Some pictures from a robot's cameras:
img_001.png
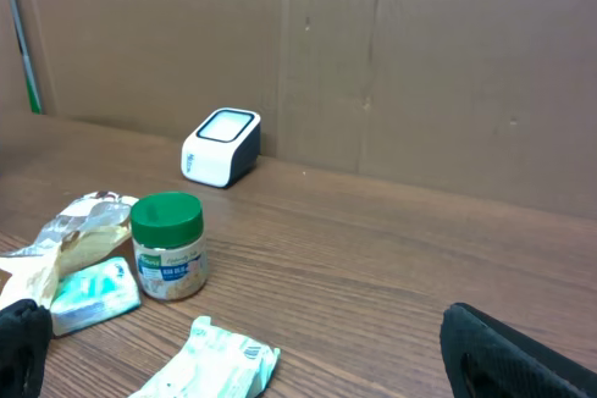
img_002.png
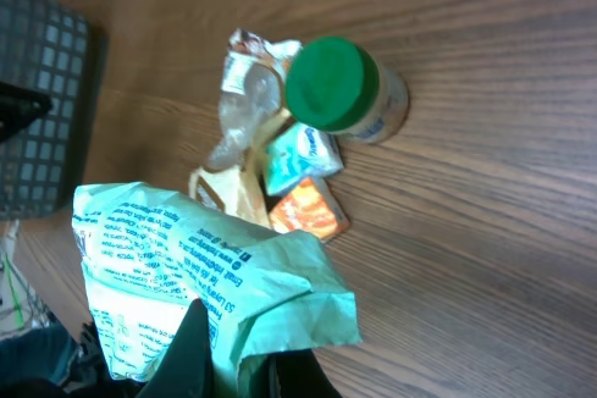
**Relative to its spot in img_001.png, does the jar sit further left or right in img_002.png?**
right

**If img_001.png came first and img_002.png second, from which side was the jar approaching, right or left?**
left

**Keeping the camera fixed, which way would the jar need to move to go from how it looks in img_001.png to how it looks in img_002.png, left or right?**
right

